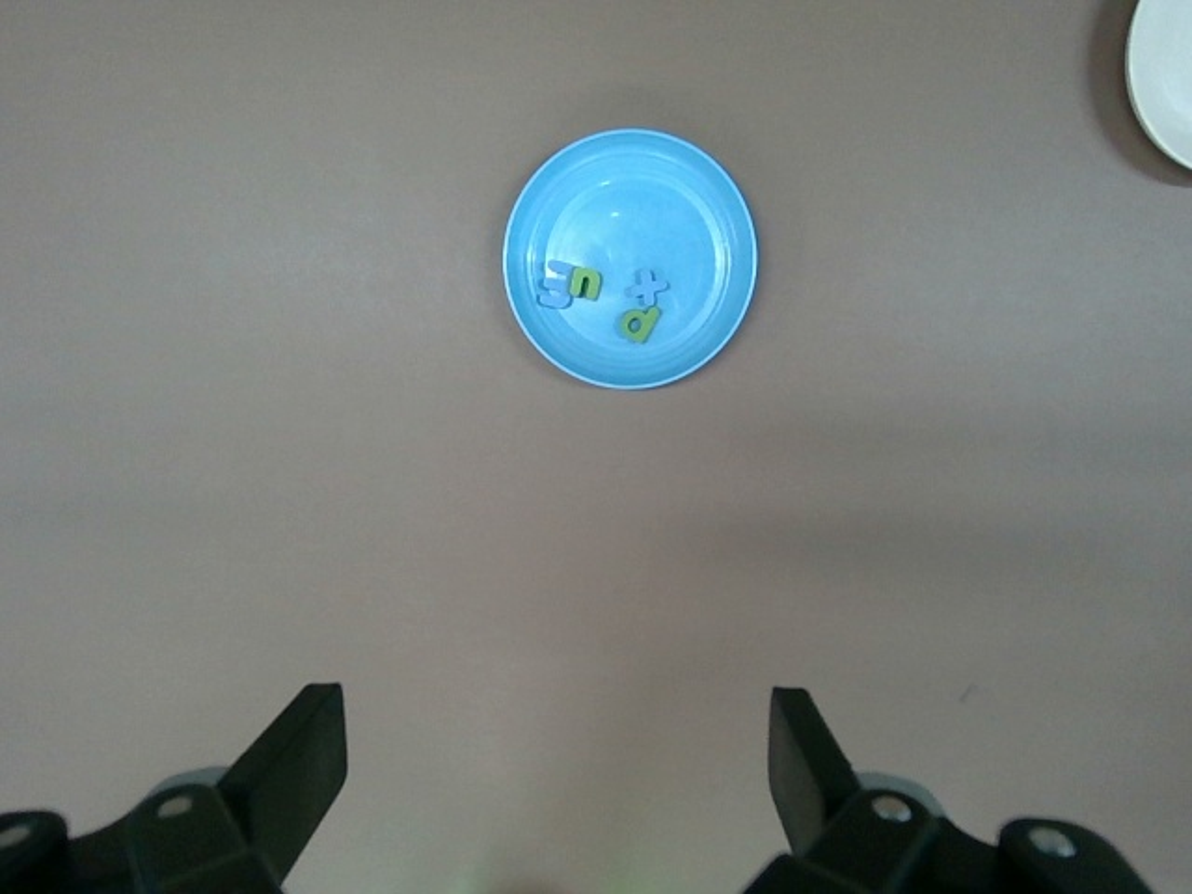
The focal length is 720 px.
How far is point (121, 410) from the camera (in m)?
0.62
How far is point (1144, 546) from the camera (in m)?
0.62
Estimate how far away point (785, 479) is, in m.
0.61
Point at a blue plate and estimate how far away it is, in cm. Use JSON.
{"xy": [630, 243], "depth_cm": 58.0}
